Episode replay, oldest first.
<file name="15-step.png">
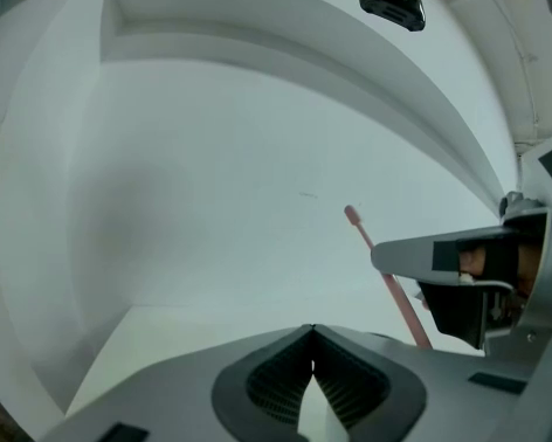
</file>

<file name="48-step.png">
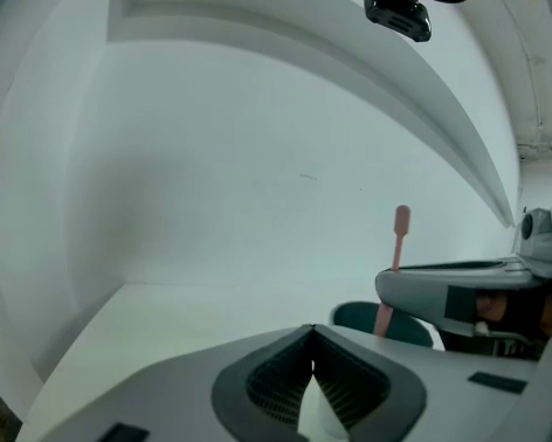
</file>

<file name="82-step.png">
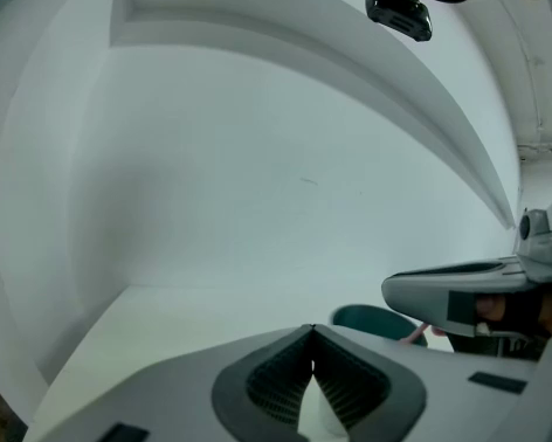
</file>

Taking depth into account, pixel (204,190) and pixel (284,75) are thirty-five centimetres apart.
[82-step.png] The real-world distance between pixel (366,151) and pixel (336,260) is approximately thirty-five centimetres.
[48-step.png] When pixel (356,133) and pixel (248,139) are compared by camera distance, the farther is pixel (356,133).
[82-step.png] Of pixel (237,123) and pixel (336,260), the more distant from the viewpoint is pixel (336,260).
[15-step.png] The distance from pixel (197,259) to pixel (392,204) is sixty-one centimetres.
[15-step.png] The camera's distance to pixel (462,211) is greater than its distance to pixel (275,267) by thirty centimetres.
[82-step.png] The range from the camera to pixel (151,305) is thirty centimetres.
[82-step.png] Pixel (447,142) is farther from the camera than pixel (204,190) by twenty-three centimetres.
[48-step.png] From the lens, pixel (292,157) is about forty-two centimetres away.
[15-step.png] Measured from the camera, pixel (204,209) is thirty-eight centimetres away.
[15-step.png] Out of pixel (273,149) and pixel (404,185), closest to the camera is pixel (273,149).
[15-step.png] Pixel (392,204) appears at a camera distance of fifty-three centimetres.
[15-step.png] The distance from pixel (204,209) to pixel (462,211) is one hundred thirty-five centimetres.
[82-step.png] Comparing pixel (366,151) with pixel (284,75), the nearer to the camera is pixel (284,75).
